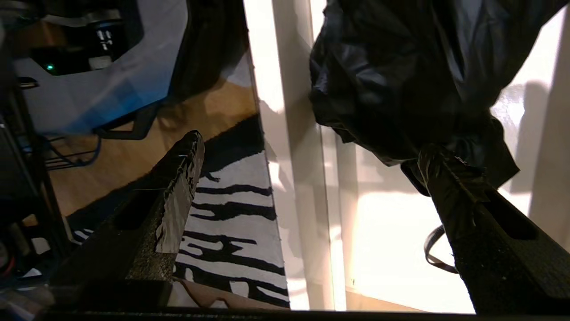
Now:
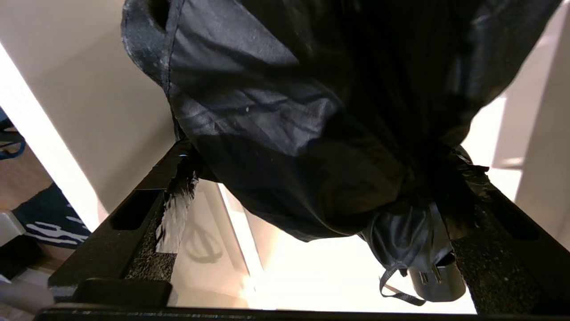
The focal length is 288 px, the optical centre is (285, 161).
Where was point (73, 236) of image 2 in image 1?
hidden
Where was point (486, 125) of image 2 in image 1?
[513, 110]
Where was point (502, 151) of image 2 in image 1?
[526, 130]
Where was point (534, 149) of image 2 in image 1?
[550, 127]
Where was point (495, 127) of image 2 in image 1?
[520, 111]
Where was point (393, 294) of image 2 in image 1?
[437, 266]
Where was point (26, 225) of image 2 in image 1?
[75, 232]
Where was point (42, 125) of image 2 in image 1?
[268, 59]
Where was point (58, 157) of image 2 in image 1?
[268, 79]
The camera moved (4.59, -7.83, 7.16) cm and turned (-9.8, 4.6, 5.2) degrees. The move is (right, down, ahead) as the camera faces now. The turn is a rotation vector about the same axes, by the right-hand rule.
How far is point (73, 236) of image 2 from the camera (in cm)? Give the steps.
Match in image 1: hidden, so can't triangulate
Depth ≈ 114.9 cm
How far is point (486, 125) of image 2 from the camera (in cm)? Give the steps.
Match in image 1: (513, 110)
Lens distortion: small
Without the rotation = (513, 110) rotated by (9.8, -4.6, -5.2) degrees = (480, 42)
Shift in y = 42 - 125 = -83 px
Pixels from centre = 42 - 161 = -119 px
Depth = (focal length * move down - pixels from centre * move ahead) / shift = (288 * (-7.83) - (-119) * 7.16) / (-83) = (-2255.04 - (-852.04)) / (-83) = -1403 / (-83) = 16.9 cm
